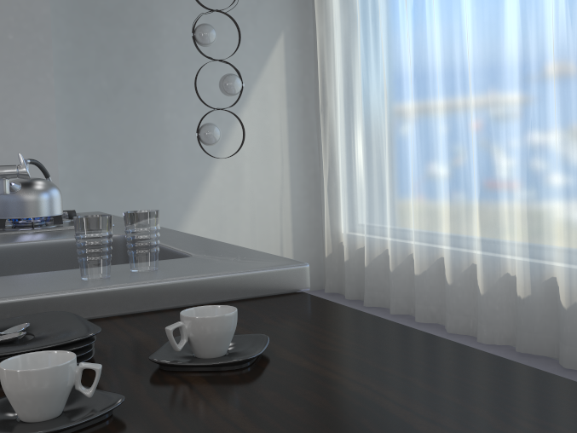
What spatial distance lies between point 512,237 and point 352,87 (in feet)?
6.49

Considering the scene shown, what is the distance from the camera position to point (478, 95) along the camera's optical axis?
13.8ft

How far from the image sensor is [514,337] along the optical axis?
13.8 ft

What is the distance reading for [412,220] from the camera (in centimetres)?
492

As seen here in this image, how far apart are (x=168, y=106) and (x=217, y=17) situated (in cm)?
82

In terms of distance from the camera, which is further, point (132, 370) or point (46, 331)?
point (46, 331)

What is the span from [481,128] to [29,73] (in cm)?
266

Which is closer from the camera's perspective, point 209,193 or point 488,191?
point 488,191

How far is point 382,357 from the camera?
102cm

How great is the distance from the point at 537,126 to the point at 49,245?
2602 millimetres

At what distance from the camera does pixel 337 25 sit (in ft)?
18.5

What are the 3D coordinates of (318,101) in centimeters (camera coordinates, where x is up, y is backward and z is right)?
(94, -612, 24)

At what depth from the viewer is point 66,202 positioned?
5.48 metres

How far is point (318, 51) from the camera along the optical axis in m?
5.93

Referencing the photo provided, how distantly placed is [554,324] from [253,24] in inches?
133

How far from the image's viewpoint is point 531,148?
388 cm

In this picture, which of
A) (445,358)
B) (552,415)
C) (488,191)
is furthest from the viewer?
(488,191)

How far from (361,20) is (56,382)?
15.8ft

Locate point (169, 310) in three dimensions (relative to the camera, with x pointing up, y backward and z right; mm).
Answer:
(-172, -1409, -218)

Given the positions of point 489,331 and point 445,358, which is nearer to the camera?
point 445,358

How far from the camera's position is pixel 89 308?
1361 mm

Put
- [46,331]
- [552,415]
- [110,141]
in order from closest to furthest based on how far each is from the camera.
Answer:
1. [552,415]
2. [46,331]
3. [110,141]

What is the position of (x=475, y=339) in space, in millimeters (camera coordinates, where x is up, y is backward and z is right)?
(-727, -4469, 1104)
